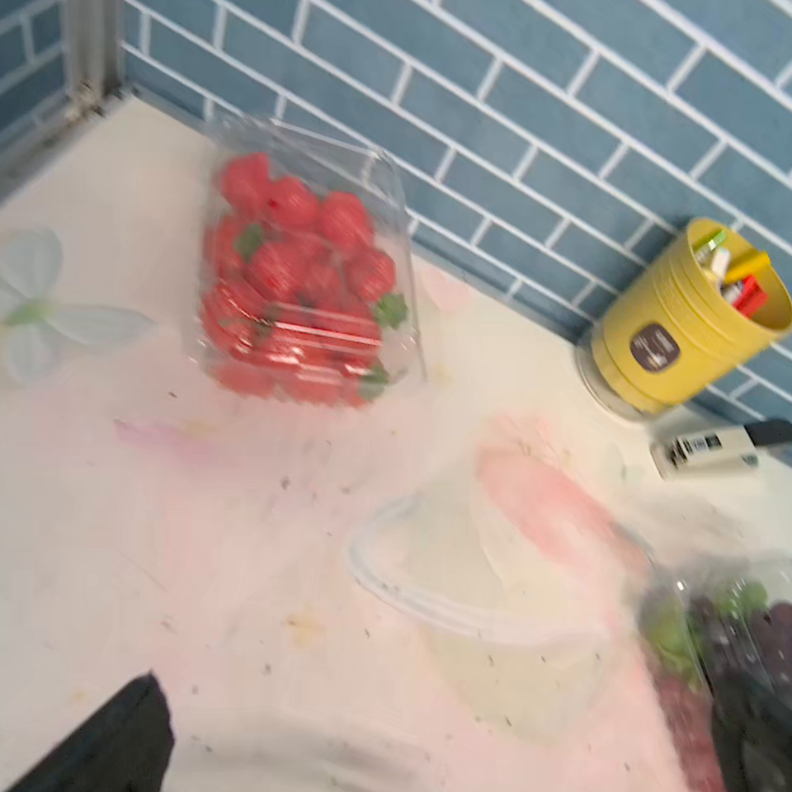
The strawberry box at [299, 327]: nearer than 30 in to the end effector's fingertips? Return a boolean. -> True
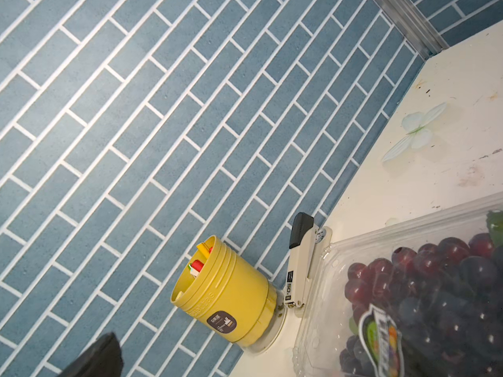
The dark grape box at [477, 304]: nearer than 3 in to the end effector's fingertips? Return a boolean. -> False
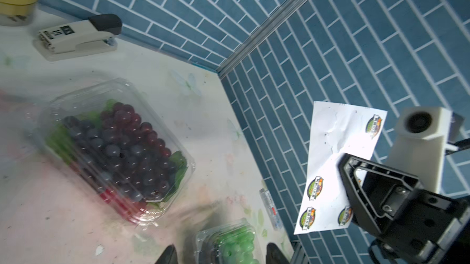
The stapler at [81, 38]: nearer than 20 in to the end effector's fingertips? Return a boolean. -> True
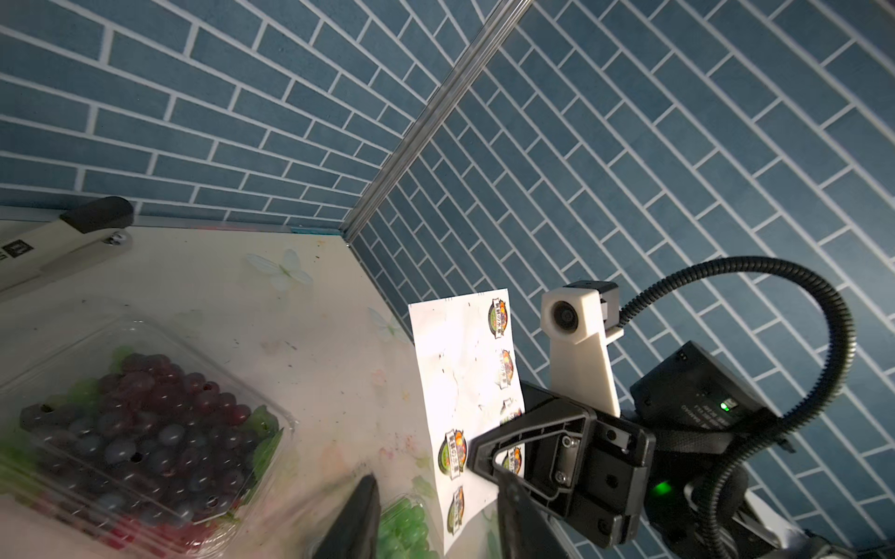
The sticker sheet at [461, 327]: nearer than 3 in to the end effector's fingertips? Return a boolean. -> False
